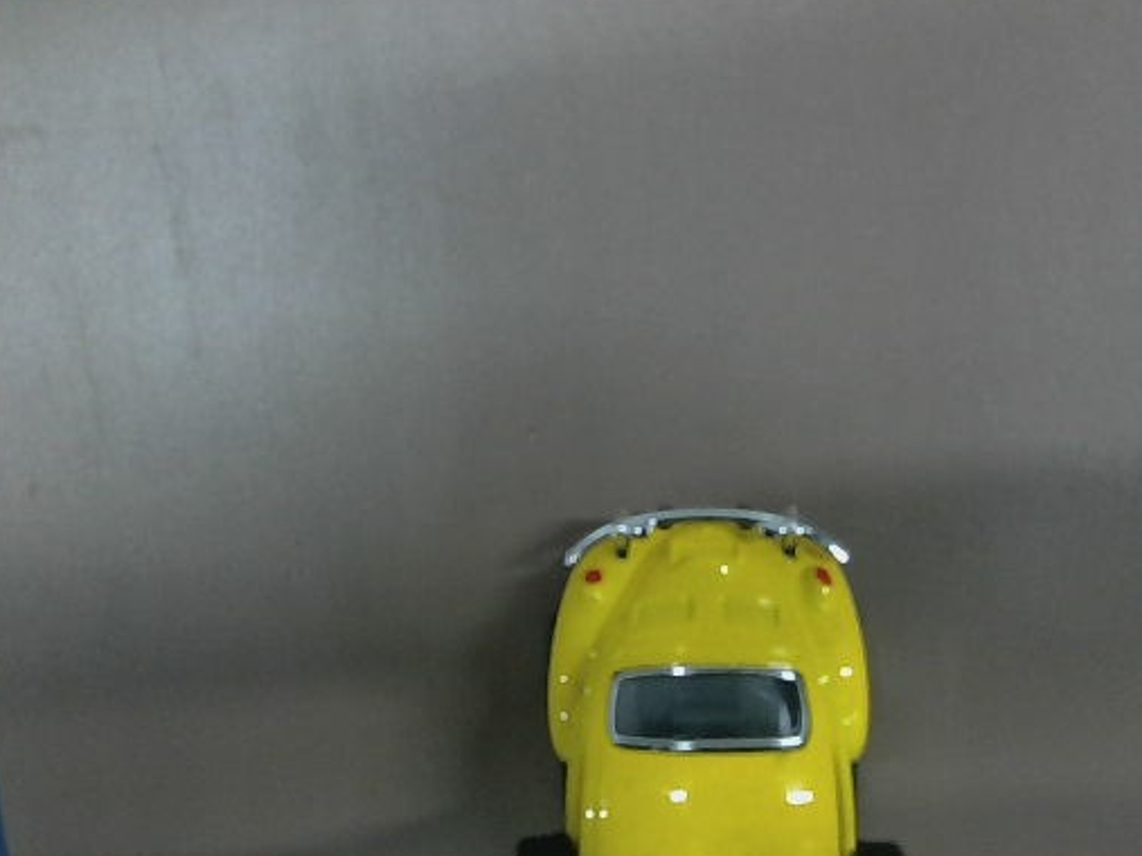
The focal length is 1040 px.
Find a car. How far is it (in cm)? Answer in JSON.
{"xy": [706, 656], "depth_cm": 14.0}
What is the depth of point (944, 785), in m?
0.17
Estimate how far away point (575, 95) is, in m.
0.16
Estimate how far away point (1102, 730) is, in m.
0.17
